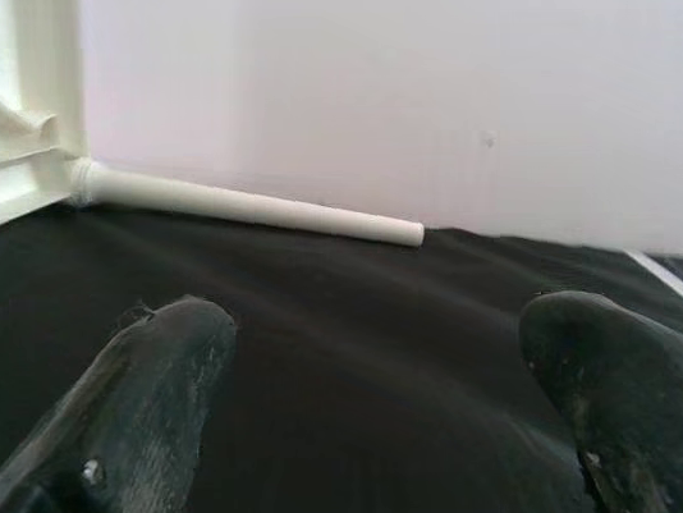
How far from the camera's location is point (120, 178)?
1.709 feet

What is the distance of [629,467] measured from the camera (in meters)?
0.070

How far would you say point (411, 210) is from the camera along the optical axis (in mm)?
667

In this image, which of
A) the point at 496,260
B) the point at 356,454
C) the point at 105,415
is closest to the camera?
the point at 105,415

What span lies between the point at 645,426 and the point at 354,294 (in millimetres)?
357

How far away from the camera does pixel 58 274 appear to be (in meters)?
0.378

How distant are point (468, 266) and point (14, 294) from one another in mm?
412

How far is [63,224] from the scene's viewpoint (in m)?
0.470

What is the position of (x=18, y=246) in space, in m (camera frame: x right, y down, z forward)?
(-0.260, -0.008, 0.412)

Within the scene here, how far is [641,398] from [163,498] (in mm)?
66

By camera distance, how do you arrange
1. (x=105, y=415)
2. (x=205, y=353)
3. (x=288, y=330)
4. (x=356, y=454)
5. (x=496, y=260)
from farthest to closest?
(x=496, y=260) → (x=288, y=330) → (x=356, y=454) → (x=205, y=353) → (x=105, y=415)

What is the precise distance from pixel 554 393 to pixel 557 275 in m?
0.523

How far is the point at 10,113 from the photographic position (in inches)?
16.72

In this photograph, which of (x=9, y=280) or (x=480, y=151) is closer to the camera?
(x=9, y=280)

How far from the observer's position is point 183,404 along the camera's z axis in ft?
0.246

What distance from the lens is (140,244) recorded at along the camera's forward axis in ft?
1.473

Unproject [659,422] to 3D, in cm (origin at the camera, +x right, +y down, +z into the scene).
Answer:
(4.1, 2.1, 6.6)

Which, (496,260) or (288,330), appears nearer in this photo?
(288,330)

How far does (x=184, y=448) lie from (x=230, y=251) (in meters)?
0.404

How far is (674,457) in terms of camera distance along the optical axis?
0.209 ft

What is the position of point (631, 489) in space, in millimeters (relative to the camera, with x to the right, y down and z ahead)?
(39, 31, 69)

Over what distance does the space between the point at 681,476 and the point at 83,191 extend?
545 millimetres
